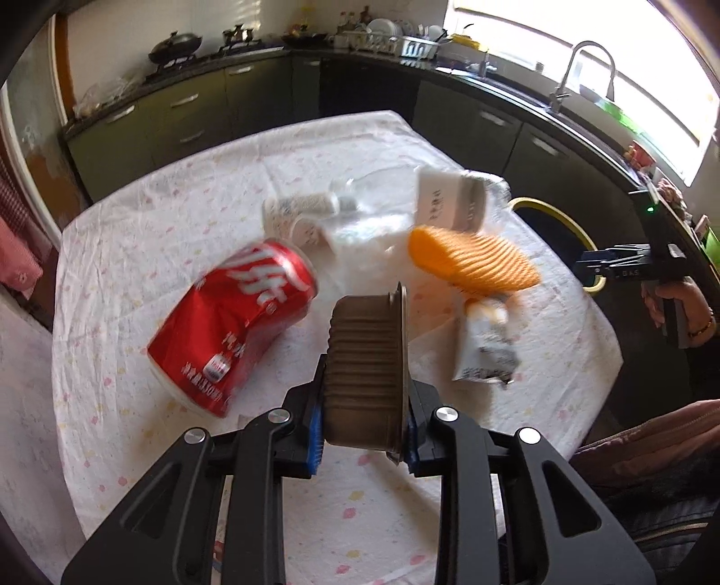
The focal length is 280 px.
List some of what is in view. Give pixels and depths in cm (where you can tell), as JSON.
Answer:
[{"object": "orange foam net", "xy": [472, 261]}, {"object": "dented red can", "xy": [234, 328], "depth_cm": 13.4}, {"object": "silver wrapper", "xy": [483, 346], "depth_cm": 17.0}, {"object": "brown ribbed plastic tray", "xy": [366, 360], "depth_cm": 9.3}, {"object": "clear bottle", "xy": [450, 202]}, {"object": "white napkin", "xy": [436, 333], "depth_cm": 19.6}]

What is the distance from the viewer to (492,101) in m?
0.606

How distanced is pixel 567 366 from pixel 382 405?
0.228 m

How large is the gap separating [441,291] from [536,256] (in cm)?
15.5

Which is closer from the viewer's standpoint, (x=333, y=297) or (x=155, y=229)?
(x=333, y=297)

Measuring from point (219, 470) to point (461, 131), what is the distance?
999 mm

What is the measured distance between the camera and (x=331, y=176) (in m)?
0.328

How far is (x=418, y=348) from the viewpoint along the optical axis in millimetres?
188

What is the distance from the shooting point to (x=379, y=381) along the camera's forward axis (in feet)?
0.288

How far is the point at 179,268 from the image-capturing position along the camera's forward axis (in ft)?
0.748

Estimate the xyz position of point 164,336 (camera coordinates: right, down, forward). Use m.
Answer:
(-0.102, 0.021, 0.121)

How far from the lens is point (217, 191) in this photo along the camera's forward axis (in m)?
0.299

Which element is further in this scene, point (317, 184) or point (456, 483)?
point (317, 184)

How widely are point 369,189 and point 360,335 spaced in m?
0.254

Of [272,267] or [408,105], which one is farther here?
[408,105]

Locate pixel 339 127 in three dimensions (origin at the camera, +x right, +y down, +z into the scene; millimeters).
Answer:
(-29, -279, 394)

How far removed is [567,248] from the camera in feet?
1.485

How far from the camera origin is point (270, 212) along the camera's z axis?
0.699 feet
